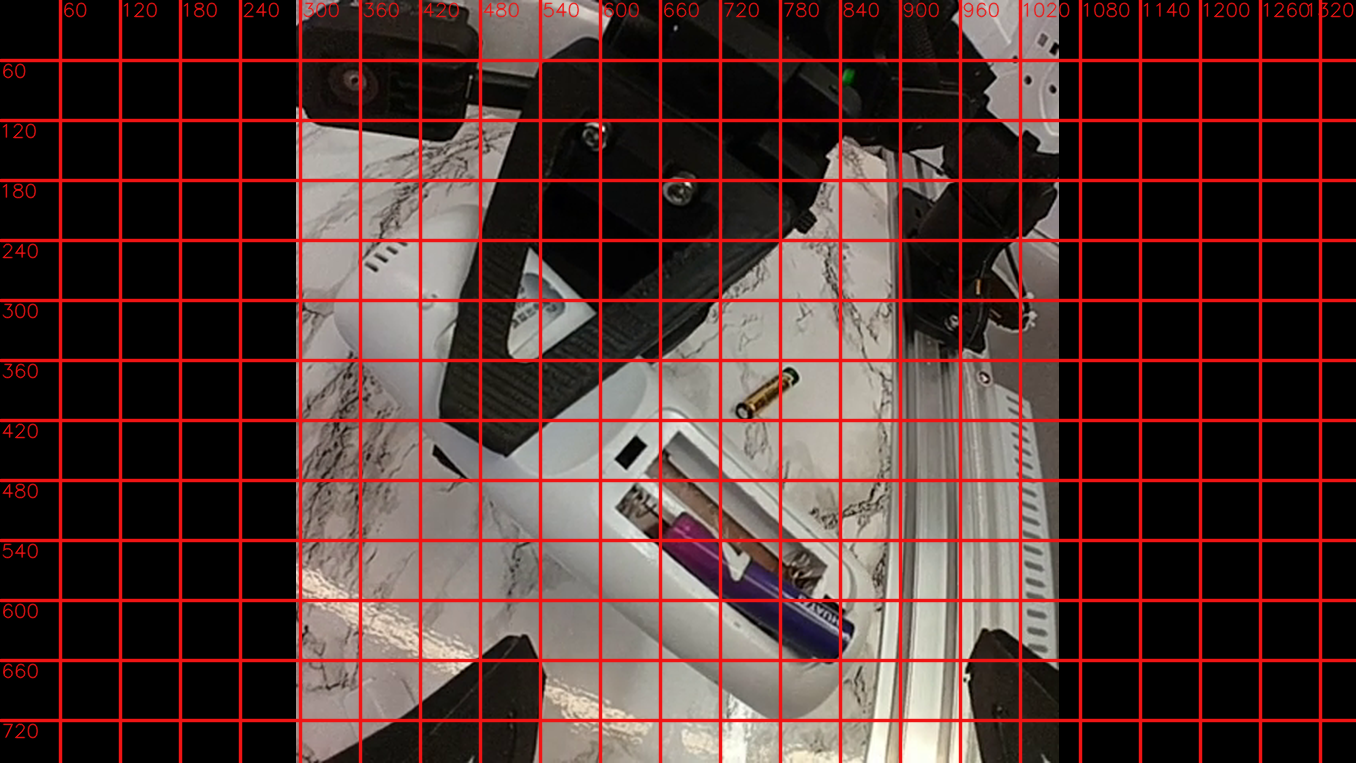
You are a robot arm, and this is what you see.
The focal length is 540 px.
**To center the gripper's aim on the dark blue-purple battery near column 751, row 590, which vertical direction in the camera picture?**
Up, toward the dark blue-purple battery near column 751, row 590.

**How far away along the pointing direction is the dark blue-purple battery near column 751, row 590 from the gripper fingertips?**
Estimated 0.012 metres.

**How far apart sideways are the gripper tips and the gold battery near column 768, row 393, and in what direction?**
0.008 metres to the right, more or less.

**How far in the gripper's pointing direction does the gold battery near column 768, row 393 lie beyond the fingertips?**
0.189 metres in the pointing direction.

